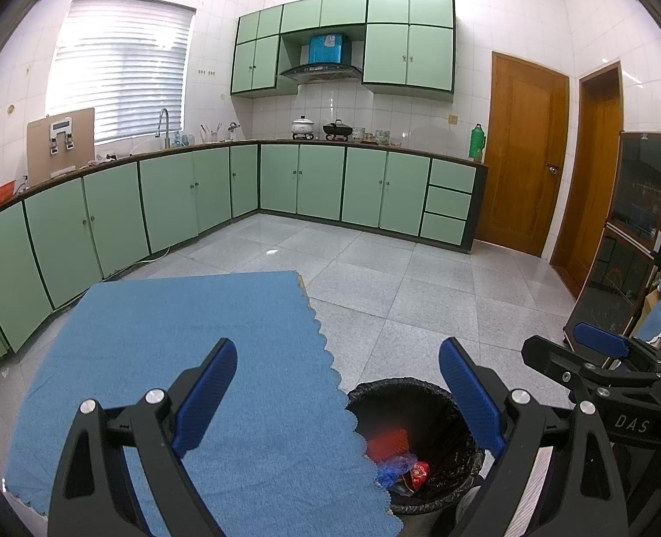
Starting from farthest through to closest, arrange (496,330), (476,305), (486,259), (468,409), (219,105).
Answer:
(219,105) > (486,259) > (476,305) > (496,330) > (468,409)

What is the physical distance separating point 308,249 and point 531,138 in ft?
7.838

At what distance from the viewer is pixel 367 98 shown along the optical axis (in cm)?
236.1

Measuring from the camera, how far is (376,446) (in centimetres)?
55.9

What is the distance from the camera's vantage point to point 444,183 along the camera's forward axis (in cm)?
194.7

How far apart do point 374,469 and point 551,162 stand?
2.971 meters

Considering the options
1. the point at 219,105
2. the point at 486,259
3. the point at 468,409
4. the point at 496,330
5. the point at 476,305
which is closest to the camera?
the point at 468,409

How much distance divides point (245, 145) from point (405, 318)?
2087mm

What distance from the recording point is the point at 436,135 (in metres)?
2.263

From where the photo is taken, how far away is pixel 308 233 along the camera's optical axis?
2311 millimetres

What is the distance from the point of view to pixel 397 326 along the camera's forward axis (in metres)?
1.242

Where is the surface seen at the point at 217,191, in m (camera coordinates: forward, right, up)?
(2.120, -0.978, 0.660)

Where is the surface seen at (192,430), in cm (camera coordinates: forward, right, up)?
(7.0, -4.6, -5.4)

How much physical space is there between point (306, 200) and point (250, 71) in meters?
1.619

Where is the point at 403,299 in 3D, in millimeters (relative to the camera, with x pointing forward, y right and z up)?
(1461, 402, -171)

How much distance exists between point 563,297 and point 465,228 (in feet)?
3.347

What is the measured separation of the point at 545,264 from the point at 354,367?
2.346 metres

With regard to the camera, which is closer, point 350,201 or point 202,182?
point 202,182

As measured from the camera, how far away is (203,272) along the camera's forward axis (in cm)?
161.7

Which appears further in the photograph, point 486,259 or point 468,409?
point 486,259

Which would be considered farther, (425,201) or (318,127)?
(318,127)

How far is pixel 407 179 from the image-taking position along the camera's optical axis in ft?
6.754

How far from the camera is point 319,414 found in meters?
0.290
